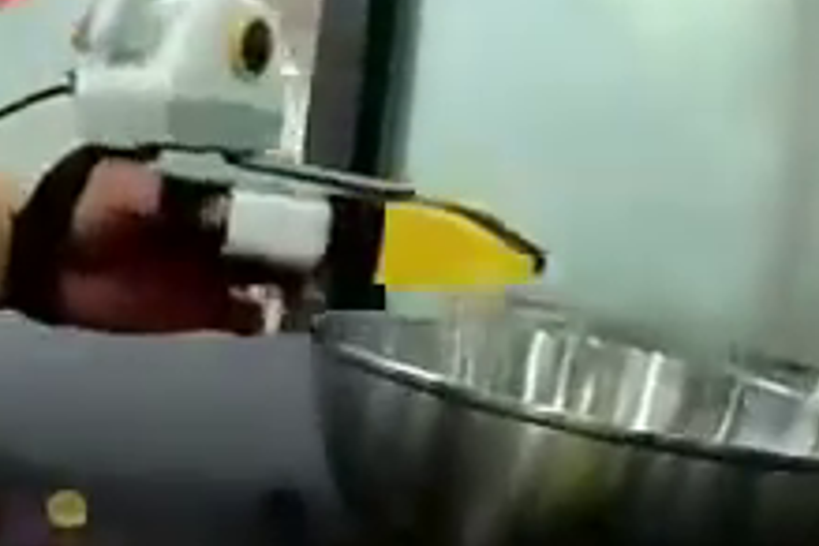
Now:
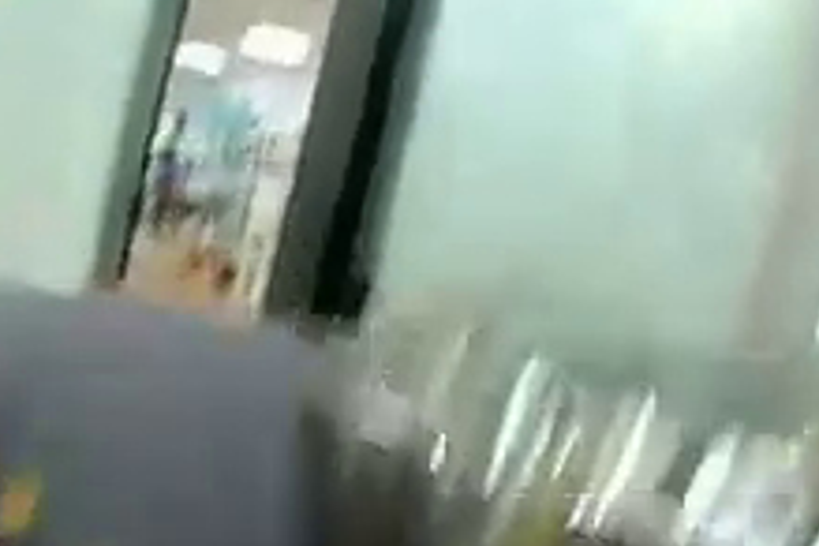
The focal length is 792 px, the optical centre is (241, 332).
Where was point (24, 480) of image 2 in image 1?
[76, 479]
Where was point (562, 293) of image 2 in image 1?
[569, 276]
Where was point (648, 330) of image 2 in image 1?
[656, 302]
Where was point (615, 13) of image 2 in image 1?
out of view
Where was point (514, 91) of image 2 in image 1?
[502, 87]
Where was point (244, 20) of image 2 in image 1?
hidden
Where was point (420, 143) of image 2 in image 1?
[417, 149]
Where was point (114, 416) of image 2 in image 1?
[150, 425]
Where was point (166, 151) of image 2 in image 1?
hidden
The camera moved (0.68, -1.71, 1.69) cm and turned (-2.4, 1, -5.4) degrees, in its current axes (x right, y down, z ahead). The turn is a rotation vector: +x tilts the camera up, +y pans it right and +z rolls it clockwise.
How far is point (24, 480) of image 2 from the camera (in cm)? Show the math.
Same point in image 1: (76, 479)
Lens distortion: too large to triangulate
Estimated depth ≈ 31.1 cm
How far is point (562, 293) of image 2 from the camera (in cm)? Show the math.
Same point in image 1: (569, 276)
Lens distortion: too large to triangulate
Estimated depth ≈ 68.6 cm
